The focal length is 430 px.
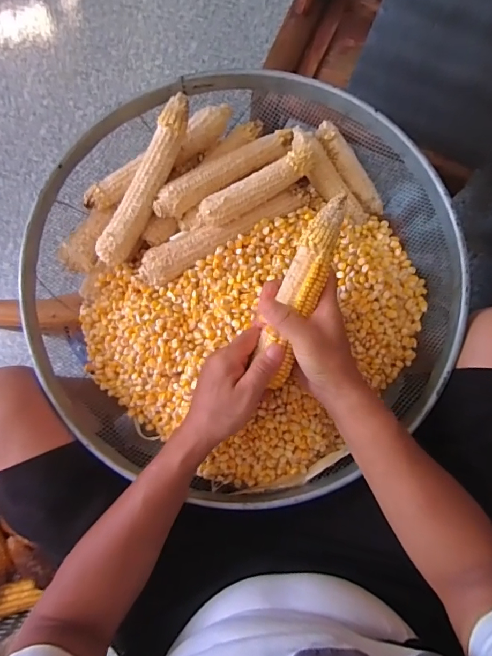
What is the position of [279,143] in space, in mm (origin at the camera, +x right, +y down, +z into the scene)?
(42, -232, 536)

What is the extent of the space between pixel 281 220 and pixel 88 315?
0.265m

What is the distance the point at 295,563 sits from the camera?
0.476 meters

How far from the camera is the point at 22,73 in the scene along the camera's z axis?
1041 millimetres

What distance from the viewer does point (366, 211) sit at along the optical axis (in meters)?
0.552

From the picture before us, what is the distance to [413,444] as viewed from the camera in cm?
41.3

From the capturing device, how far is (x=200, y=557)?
475 millimetres

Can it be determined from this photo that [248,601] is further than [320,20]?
No

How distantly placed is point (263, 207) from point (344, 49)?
39.9cm

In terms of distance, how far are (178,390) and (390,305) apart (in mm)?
270

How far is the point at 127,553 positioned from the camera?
0.402m

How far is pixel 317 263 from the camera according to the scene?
1.404 ft

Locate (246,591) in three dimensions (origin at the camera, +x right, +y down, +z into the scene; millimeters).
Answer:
(0, 260, 420)

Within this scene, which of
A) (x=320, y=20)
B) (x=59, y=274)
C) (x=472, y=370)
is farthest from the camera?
(x=59, y=274)

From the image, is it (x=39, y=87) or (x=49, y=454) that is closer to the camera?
(x=49, y=454)

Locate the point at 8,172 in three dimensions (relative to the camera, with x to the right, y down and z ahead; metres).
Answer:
(-0.557, -0.364, 0.999)

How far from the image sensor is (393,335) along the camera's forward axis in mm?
513

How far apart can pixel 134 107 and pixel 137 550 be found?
49.5cm

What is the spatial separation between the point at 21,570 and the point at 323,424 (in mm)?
601

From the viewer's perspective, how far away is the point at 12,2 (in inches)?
42.08

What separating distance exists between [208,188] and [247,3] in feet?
2.720

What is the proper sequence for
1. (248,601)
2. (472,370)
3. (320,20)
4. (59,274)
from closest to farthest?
(248,601)
(472,370)
(320,20)
(59,274)

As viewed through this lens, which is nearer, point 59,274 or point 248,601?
point 248,601
